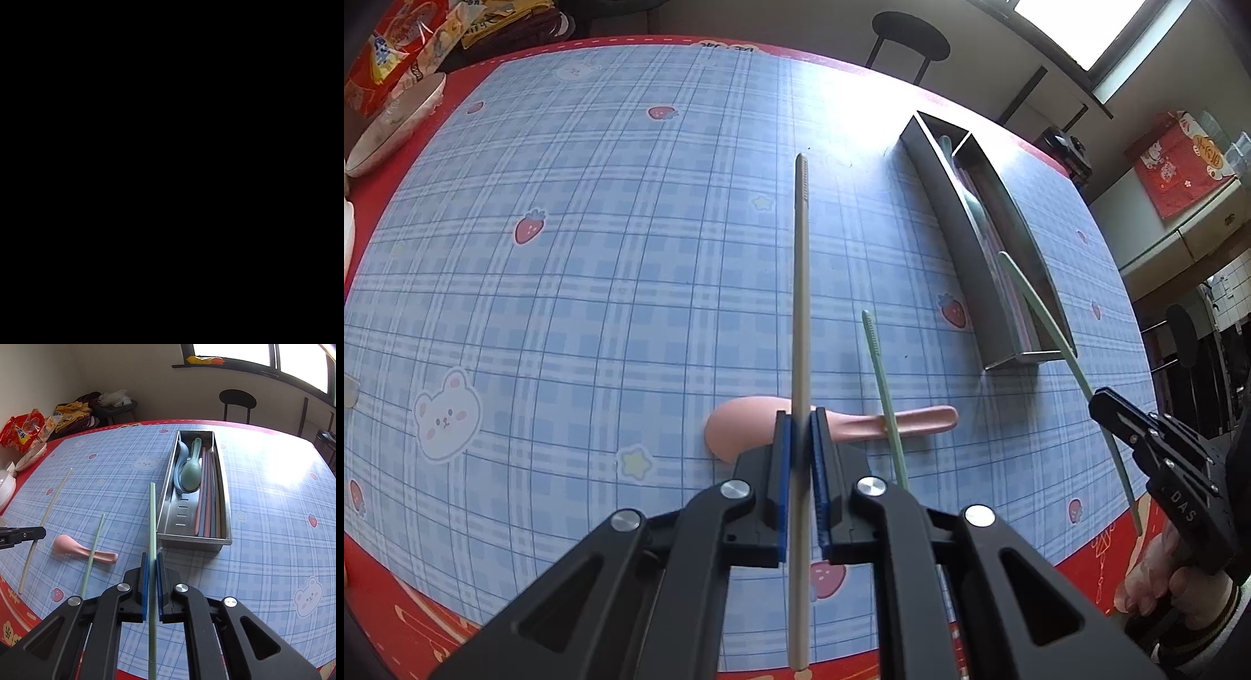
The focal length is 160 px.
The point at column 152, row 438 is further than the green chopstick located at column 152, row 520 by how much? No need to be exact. 27 centimetres
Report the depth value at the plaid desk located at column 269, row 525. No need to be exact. 22 centimetres
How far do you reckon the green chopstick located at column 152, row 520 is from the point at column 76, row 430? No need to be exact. 90 centimetres
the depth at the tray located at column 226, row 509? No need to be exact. 20 centimetres
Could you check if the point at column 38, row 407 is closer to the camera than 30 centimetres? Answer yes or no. no
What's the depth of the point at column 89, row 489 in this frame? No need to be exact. 32 centimetres
